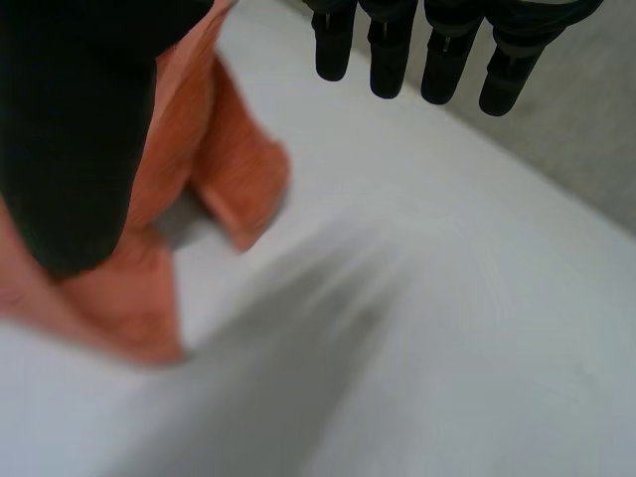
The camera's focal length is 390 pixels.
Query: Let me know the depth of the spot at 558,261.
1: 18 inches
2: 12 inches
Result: 1: 18 inches
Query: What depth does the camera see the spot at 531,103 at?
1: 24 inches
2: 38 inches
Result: 1: 24 inches
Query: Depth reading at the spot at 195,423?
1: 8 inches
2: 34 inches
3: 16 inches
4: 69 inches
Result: 1: 8 inches
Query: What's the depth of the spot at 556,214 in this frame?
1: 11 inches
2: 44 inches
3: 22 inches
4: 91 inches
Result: 3: 22 inches
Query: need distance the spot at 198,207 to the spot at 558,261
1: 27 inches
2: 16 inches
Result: 2: 16 inches
